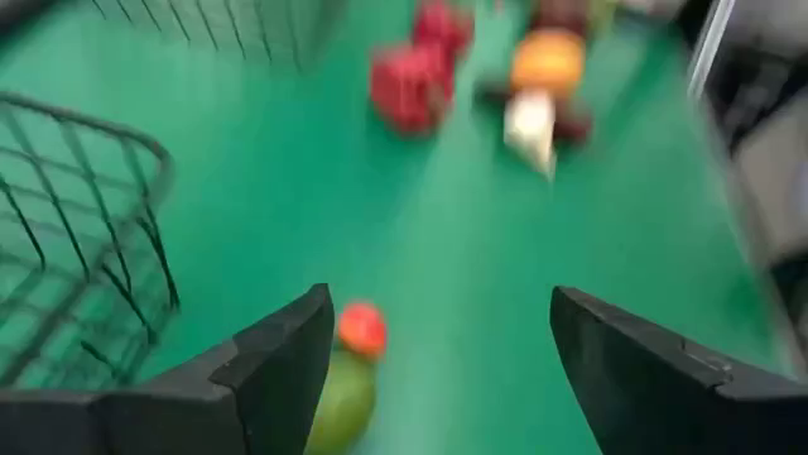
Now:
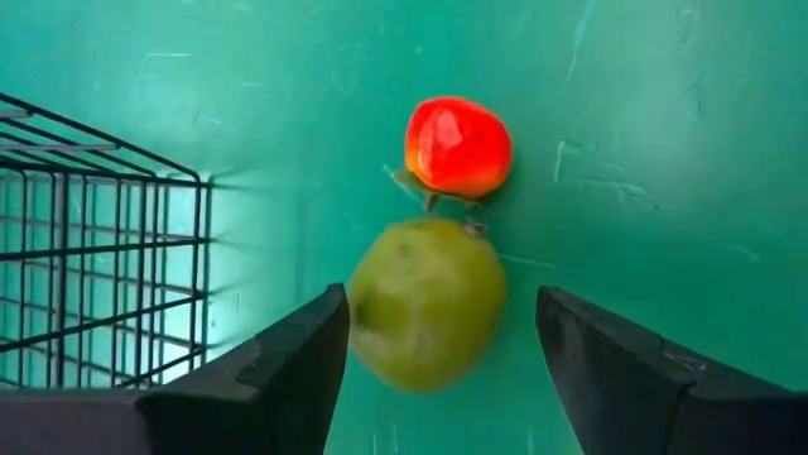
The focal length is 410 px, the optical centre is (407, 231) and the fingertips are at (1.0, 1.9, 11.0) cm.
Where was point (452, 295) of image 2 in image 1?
[355, 402]
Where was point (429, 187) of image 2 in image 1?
[352, 350]
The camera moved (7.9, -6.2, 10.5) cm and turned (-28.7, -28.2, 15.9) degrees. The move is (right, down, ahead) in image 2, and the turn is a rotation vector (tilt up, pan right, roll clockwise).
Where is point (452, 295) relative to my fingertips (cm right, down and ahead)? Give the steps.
In image 1: (355, 402)
Lens distortion: small
With the camera's turn undone = (355, 402) rotated by (28.7, 28.2, -15.9) degrees = (583, 169)
Parallax in x = 583 - 452 = 131 px
Pixels from centre = 583 - 407 = 176 px
Depth = (focal length × move right - pixels from centre × move ahead) / parallax = (410 × 7.9 - 176 × 10.5) / 131 = (3239 - 1848) / 131 = 1391 / 131 = 10.6 cm
Right of the camera = (x - centre x) × depth / focal length = (452 - 407) × 10.6 / 410 = 1.2 cm
Down from the camera = (y - centre y) × depth / focal length = (295 - 231) × 10.6 / 410 = 1.7 cm
Offset = (right, down, depth) - fingertips = (1.2, 1.7, 10.6) - (1.0, 1.9, 11.0) = (0.2, -0.2, -0.4) cm
Is that point where the fingertips would close? yes
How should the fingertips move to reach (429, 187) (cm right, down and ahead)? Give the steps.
In image 1: (352, 350)
Lens distortion: small
With the camera's turn undone = (352, 350) rotated by (28.7, 28.2, -15.9) degrees = (569, 120)
Parallax in x = 569 - 429 = 140 px
Pixels from centre = 569 - 407 = 162 px
Depth = (focal length × move right - pixels from centre × move ahead) / parallax = (410 × 7.9 - 162 × 10.5) / 140 = (3239 - 1701) / 140 = 1538 / 140 = 11.0 cm
Right of the camera = (x - centre x) × depth / focal length = (429 - 407) × 11.0 / 410 = 0.6 cm
Down from the camera = (y - centre y) × depth / focal length = (187 - 231) × 11.0 / 410 = -1.2 cm
Offset = (right, down, depth) - fingertips = (0.6, -1.2, 11.0) - (1.0, 1.9, 11.0) = (-0.4, -3.1, 0.0) cm
Is that point where the fingertips would close? no
